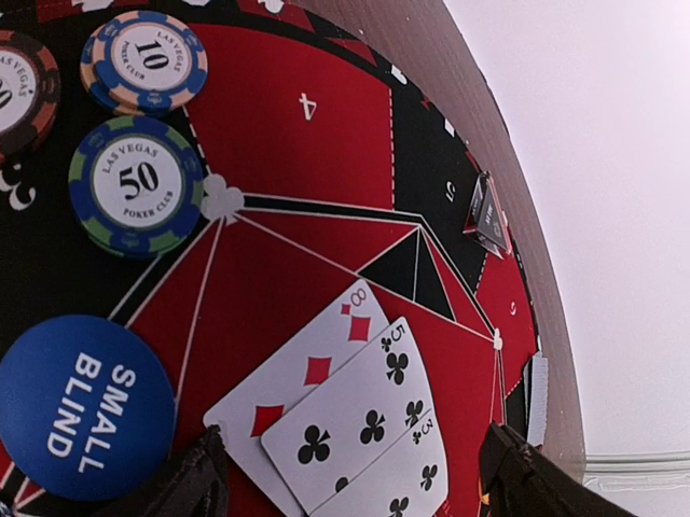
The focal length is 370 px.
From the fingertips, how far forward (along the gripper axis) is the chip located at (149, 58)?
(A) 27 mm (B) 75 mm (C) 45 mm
C
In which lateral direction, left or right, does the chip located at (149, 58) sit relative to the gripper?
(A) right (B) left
B
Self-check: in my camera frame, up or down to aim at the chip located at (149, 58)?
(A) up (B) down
A
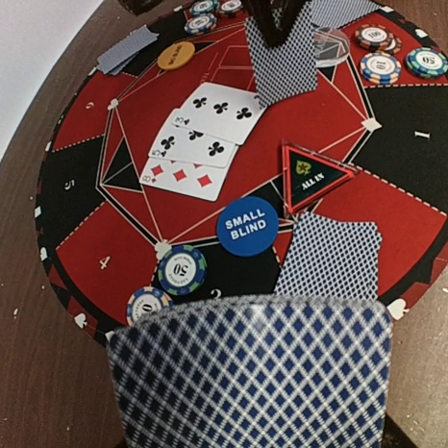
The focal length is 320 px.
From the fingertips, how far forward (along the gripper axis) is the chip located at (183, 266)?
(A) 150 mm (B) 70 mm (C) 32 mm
A
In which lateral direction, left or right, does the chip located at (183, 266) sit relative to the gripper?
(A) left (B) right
A
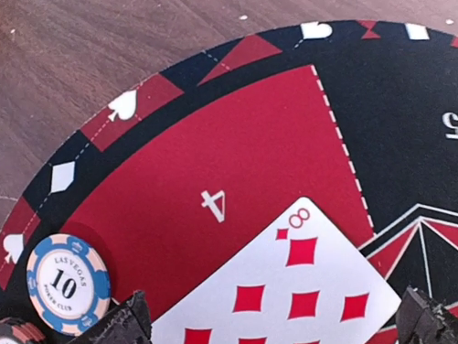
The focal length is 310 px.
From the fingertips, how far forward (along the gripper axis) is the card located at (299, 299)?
12 mm
